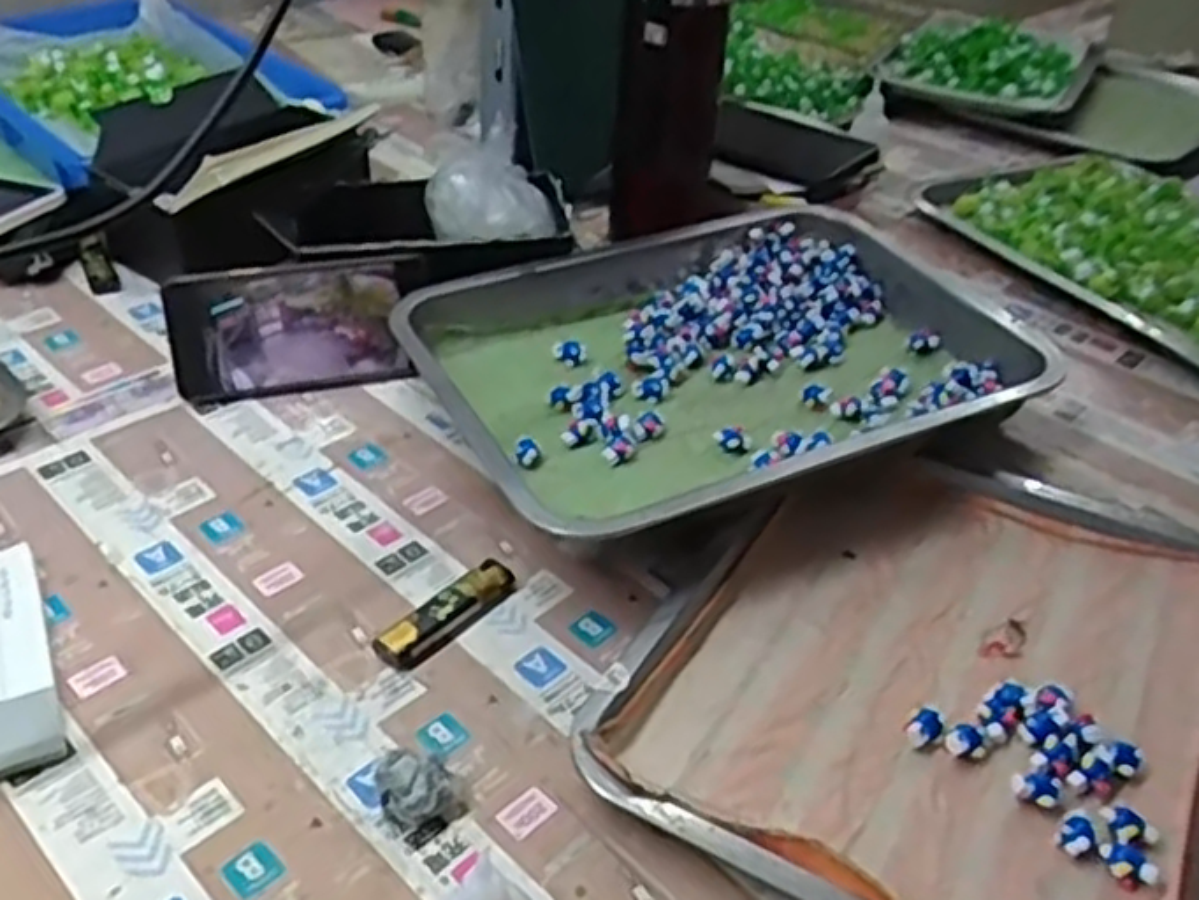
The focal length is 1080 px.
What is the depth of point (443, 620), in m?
0.537
